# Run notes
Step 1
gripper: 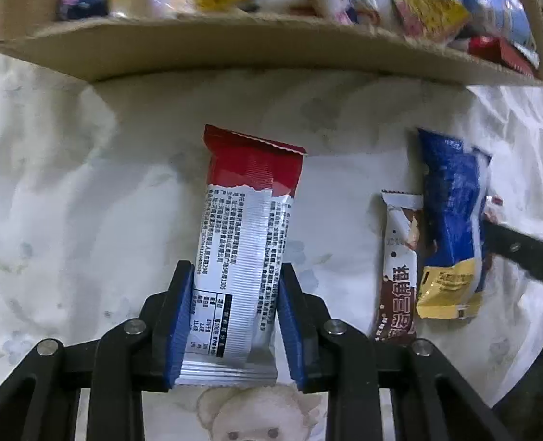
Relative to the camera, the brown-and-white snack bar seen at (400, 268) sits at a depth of 15cm.
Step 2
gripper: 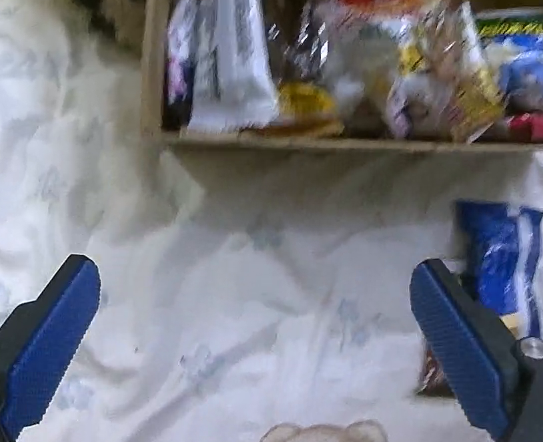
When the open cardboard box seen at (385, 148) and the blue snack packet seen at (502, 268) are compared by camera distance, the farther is the blue snack packet.
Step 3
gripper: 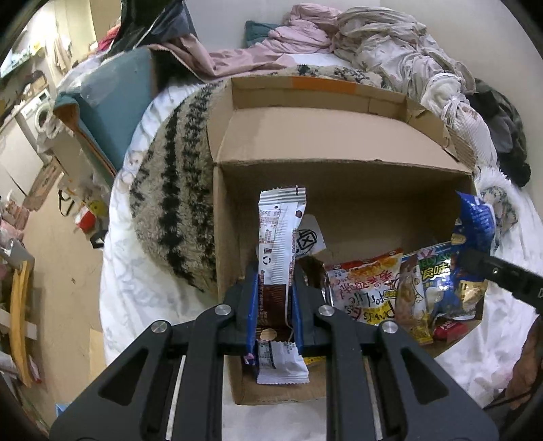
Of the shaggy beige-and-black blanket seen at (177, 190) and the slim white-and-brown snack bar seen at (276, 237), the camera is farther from the shaggy beige-and-black blanket.
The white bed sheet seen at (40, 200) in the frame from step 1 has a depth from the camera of 12cm.
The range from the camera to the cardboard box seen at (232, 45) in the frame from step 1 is 10cm.
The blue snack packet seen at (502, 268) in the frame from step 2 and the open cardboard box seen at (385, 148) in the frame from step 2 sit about 13cm from each other.
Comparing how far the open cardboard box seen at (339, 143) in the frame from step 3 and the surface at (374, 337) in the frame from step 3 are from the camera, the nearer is the surface at (374, 337) in the frame from step 3.
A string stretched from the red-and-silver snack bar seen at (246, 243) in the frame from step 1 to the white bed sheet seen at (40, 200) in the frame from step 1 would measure 11cm.
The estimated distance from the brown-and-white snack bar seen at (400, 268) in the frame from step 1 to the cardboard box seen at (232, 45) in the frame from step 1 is 13cm.
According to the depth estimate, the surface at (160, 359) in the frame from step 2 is 21cm from the camera.
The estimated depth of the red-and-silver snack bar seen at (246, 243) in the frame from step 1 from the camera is 11cm.
